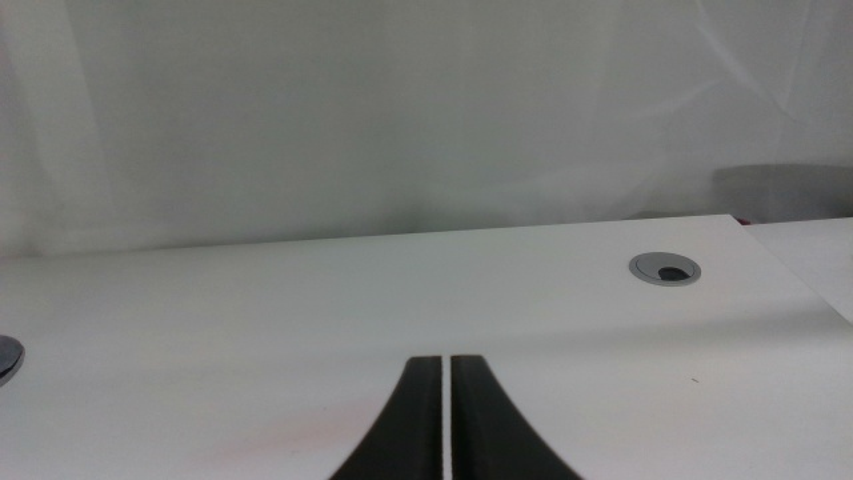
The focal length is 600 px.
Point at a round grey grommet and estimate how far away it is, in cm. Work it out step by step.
Pixel: (664, 268)
Edges: (631, 269), (700, 269)
Apparent size = 700 - 631 = 69 px
Actual size ≈ 5.6 cm
Depth = focal length · actual size / apparent size = 600 · 5.6 / 69 = 48.7 cm
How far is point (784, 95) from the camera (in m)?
0.60
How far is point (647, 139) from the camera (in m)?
0.60
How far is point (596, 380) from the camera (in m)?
0.39
